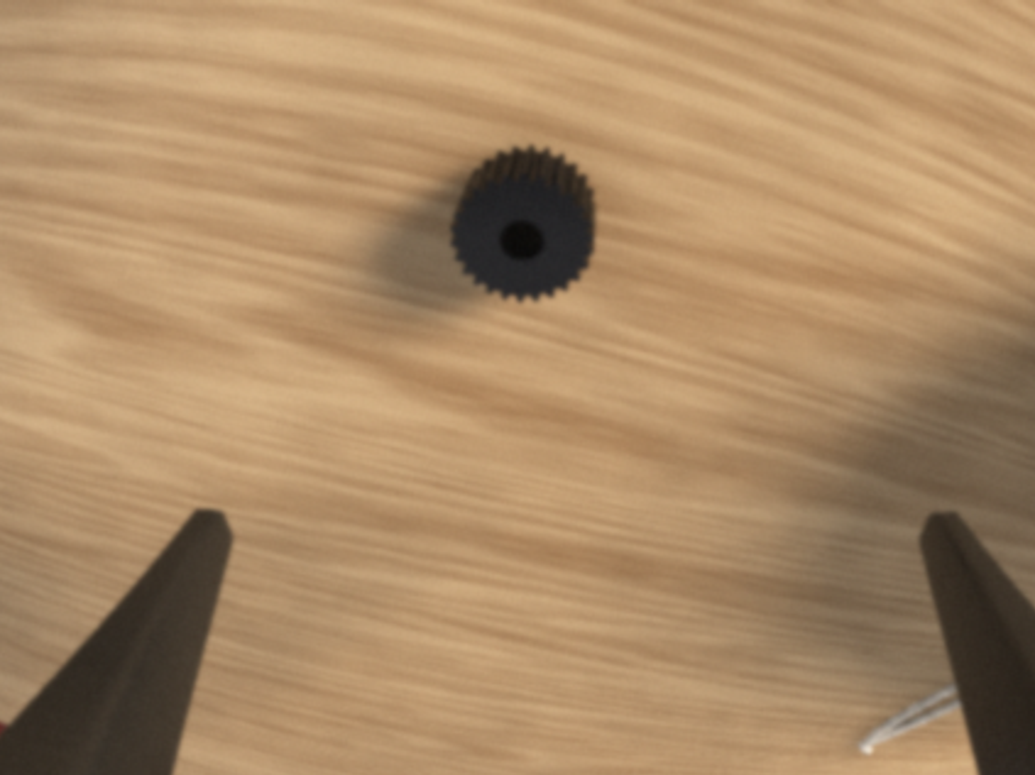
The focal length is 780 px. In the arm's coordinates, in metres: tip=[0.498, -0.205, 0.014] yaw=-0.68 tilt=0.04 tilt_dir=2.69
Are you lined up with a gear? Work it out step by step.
Gear: at (519, 243)
Where the gripper would land: (587, 299)
Offset right in the picture ≈ -0.012 m
Offset up in the picture ≈ 0.017 m
Picture right, in the arm's axes = (cos(yaw), sin(yaw)) = (cos(-0.68), sin(-0.68)) = (0.778, -0.629)
Picture up, in the arm's axes = (-sin(yaw), cos(yaw)) = (0.629, 0.778)
Move = offset right * picture right + offset up * picture up = -0.012 * (0.778, -0.629) + 0.017 * (0.629, 0.778) = (0.001, 0.021) m
New position = tip + move = (0.498, -0.205) + (0.001, 0.021) = (0.499, -0.184) m
Length of the move = sqrt(0.001^2 + 0.021^2) = 0.021 m
Lined up (within 0.02 m)? 0.021 >= 0.02, so no
